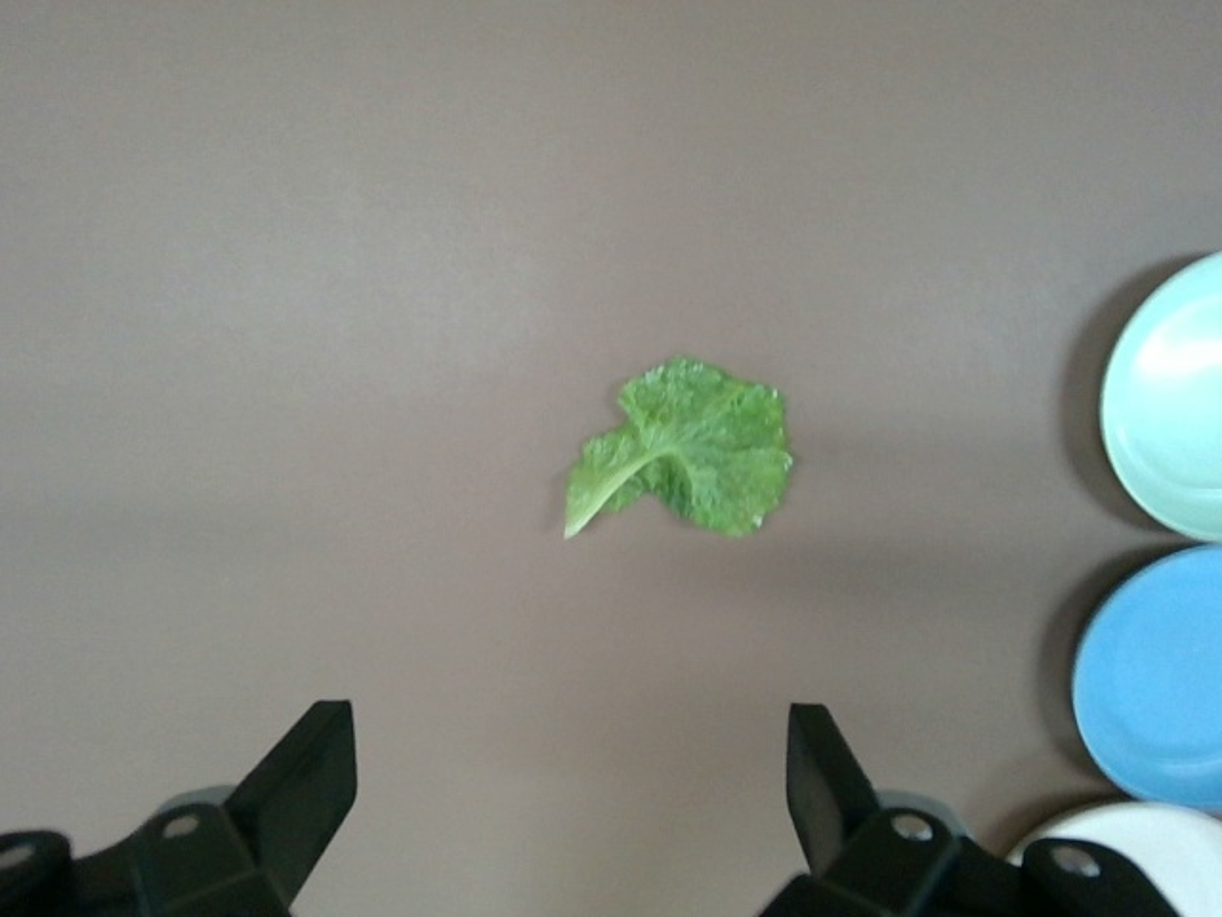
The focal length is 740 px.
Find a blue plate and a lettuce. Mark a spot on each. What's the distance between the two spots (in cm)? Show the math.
Blue plate: pixel (1156, 677), depth ≈ 53.7 cm
Lettuce: pixel (697, 449), depth ≈ 51.6 cm
Gap across the image ≈ 37.7 cm
Depth gap = 53.7 − 51.6 = 2.1 cm
Straight-line distance = √(gap across the image² + depth gap²) = √(37.7² + 2.1²) = 37.8 cm
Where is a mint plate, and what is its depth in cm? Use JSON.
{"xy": [1175, 402], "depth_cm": 50.9}
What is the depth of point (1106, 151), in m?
0.498
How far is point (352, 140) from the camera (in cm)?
50.1
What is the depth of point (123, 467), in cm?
53.4
